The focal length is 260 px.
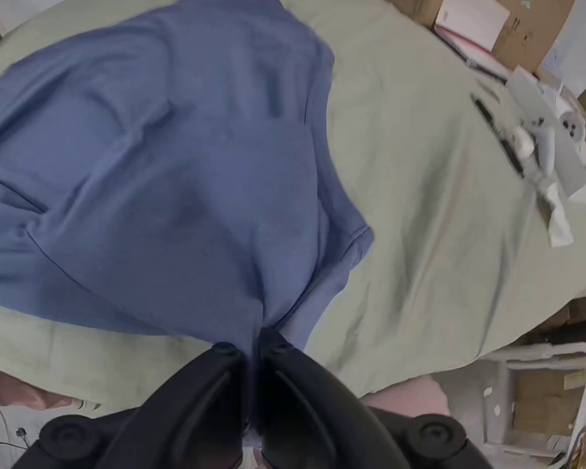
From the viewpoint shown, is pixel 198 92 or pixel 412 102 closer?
pixel 198 92

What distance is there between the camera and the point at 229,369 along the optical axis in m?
0.076

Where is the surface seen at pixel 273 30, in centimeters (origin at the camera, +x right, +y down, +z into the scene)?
(-1.3, -24.4, 24.3)

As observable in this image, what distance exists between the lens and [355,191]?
0.616 ft

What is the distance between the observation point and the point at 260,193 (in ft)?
0.521

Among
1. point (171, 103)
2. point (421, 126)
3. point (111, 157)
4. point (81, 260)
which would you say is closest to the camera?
point (81, 260)

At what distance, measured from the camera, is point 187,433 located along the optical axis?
0.151ft

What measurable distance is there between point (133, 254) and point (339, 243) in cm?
13.0

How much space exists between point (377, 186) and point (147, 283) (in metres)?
0.176

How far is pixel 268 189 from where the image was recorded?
16.1 centimetres

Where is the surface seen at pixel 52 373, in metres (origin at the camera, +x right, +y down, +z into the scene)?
(-0.155, 0.098, 0.100)

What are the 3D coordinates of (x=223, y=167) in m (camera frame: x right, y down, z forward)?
(-0.047, -0.046, 0.165)

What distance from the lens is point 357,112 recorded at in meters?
0.223

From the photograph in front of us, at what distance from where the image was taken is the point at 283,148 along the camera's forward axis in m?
0.179

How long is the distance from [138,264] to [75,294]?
52 millimetres

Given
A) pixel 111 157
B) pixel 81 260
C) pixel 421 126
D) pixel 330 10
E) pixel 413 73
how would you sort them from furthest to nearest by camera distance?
pixel 330 10, pixel 413 73, pixel 421 126, pixel 111 157, pixel 81 260

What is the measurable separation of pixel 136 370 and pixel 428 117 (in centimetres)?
34.8

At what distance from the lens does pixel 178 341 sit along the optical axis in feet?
0.429

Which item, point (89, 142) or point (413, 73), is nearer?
point (89, 142)

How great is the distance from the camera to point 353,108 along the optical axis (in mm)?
225

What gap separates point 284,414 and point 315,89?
0.243m

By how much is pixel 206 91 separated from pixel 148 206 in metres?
0.120

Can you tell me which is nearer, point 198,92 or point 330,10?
point 198,92
